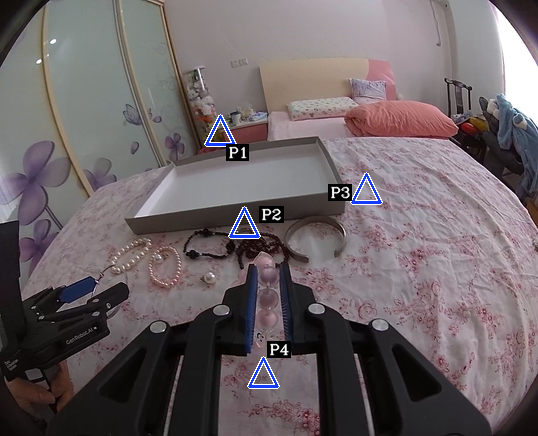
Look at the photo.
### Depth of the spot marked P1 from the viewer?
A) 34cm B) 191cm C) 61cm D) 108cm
B

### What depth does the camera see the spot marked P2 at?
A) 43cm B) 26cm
B

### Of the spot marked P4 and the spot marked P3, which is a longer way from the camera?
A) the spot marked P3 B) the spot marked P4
A

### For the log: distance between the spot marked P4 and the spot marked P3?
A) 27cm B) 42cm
A

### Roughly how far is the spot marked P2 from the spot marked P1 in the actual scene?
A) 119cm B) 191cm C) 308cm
B

